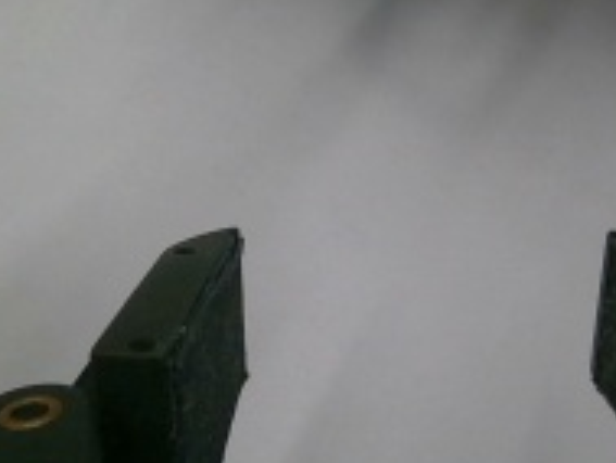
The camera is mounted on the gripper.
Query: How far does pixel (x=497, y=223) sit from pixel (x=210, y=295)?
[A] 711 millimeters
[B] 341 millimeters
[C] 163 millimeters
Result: C
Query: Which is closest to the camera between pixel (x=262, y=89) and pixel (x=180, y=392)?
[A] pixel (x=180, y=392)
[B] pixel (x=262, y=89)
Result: A
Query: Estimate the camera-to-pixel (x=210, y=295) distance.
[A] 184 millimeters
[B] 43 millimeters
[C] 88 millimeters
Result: C
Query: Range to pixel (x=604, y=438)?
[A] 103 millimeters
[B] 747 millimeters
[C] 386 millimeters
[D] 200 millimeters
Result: D
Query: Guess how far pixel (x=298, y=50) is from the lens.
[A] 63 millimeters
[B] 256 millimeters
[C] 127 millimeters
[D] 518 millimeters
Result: B
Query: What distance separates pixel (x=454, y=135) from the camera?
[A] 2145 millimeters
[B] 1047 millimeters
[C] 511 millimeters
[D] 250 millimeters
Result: D
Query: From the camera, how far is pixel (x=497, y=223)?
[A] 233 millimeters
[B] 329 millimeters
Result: A
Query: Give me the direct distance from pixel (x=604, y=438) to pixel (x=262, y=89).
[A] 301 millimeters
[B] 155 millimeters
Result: B
